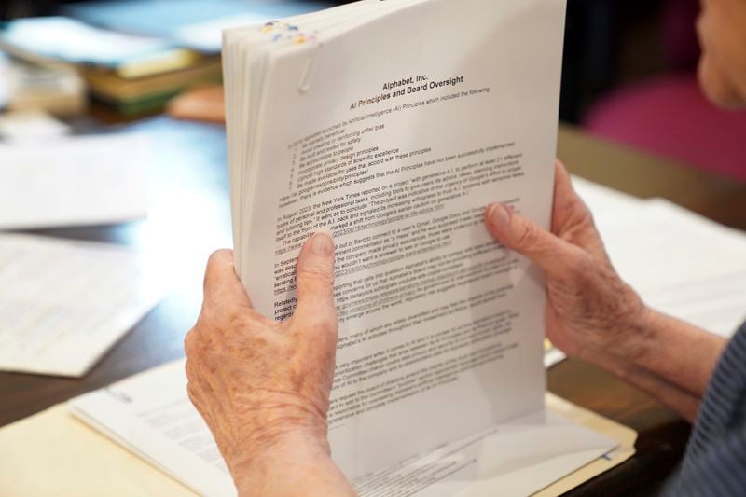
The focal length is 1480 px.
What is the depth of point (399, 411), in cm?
75.1
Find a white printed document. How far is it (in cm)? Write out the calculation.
Pixel: (428, 472)
Endpoints: (74, 411), (628, 453)
Apparent span = √((628 − 74)² + (453 − 411)²) = 556 px
Actual span ≈ 29.0 cm
Depth = focal length × actual span / apparent span = 1480 × 29.0 / 556 = 77.2 cm
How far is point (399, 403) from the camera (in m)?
0.750
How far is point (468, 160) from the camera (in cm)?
73.8
